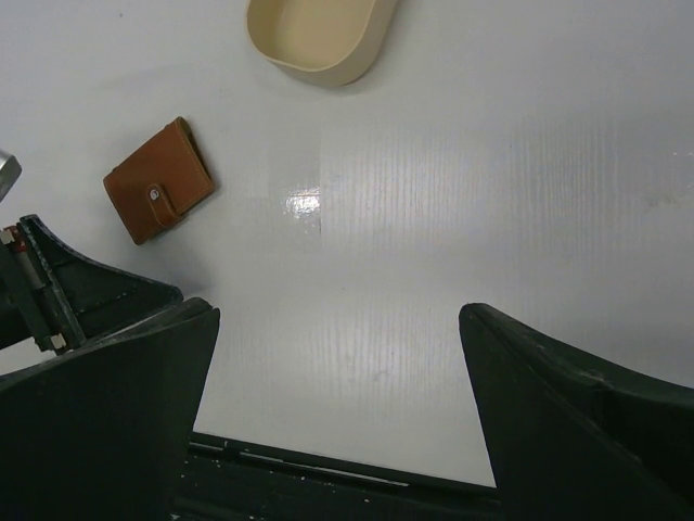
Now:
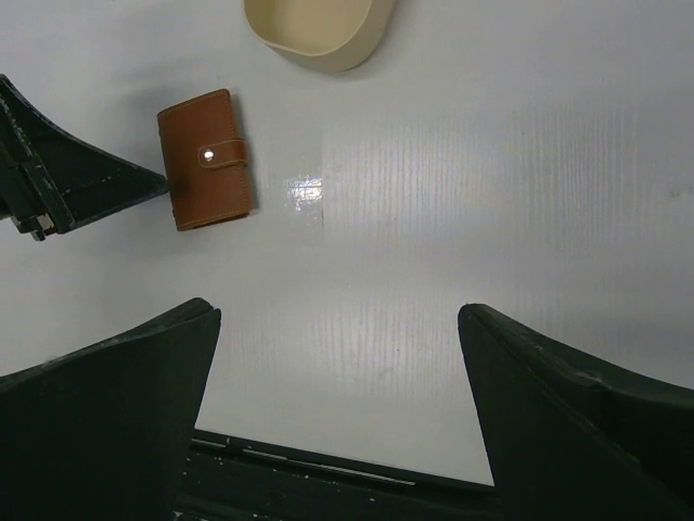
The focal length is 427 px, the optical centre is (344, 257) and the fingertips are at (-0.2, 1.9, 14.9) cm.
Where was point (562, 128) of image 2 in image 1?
[547, 142]
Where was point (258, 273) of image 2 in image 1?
[256, 279]
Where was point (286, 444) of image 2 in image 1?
[283, 446]
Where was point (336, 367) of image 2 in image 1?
[332, 370]
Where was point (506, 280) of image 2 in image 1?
[497, 286]
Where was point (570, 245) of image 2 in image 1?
[557, 253]
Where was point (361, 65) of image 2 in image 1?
[358, 80]
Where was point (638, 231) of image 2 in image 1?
[619, 239]
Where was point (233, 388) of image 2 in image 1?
[231, 390]
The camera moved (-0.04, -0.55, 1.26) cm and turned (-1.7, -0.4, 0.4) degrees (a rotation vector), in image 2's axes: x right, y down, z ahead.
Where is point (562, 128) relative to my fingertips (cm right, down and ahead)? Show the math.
In image 1: (547, 142)
Lens distortion: small
Without the rotation = (547, 142) rotated by (1.7, 0.4, -0.4) degrees = (552, 126)
Shift in x = 552 - 562 = -10 px
Pixels from centre = 552 - 344 = 208 px
Depth = (focal length · move right - pixels from centre · move ahead) / shift = (427 · (-0.04) - 208 · 1.26) / (-10) = (-17.08 - 262.08) / (-10) = -279.16 / (-10) = 27.9 cm
Right of the camera ≈ 14.4 cm
Down from the camera ≈ -8.5 cm
Offset = (right, down, depth) - fingertips = (14.4, -8.5, 27.9) - (-0.2, 1.9, 14.9) = (14.6, -10.4, 13.0) cm
Would the fingertips close on that exact spot? no
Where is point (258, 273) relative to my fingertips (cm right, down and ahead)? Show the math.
In image 1: (256, 279)
Lens distortion: small
Without the rotation = (256, 279) rotated by (1.7, 0.4, -0.4) degrees = (259, 267)
Shift in y = 267 - 273 = -6 px, too small to triangulate
Depth by eye ≈ 35.8 cm
Right of the camera = (x - centre x) · depth / focal length = (258 - 344) · 35.8 / 427 = -7.2 cm
Down from the camera = (y - centre y) · depth / focal length = (273 - 257) · 35.8 / 427 = 1.3 cm
Offset = (right, down, depth) - fingertips = (-7.2, 1.3, 35.8) - (-0.2, 1.9, 14.9) = (-7.0, -0.6, 20.9) cm
Would the fingertips close on that exact spot? no
